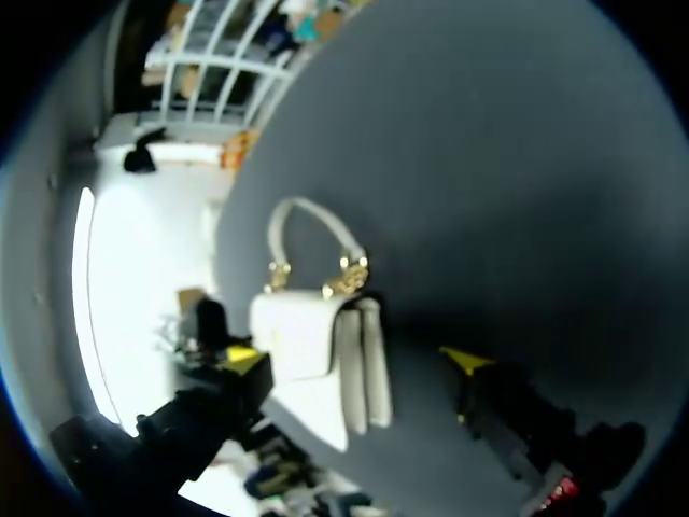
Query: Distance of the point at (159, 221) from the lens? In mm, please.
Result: about 1957 mm
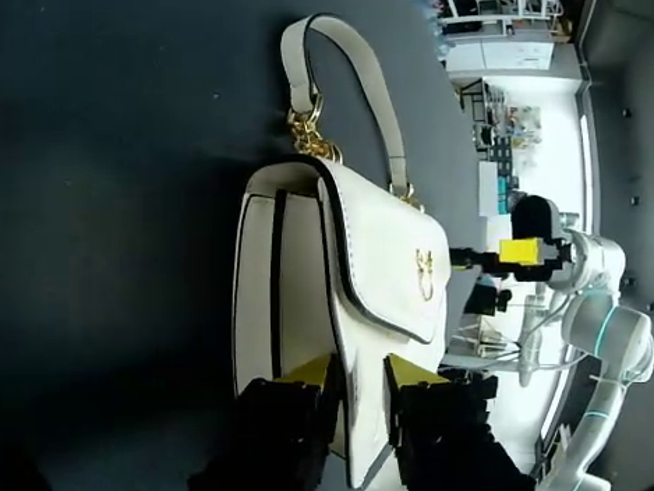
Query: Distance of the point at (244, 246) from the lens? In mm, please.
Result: about 123 mm
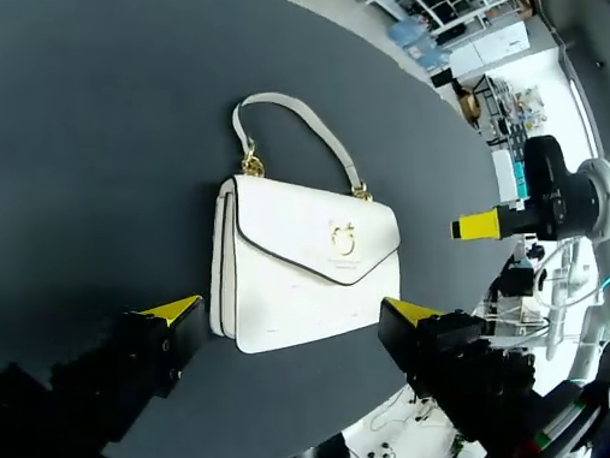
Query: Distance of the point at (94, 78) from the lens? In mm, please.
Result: about 149 mm
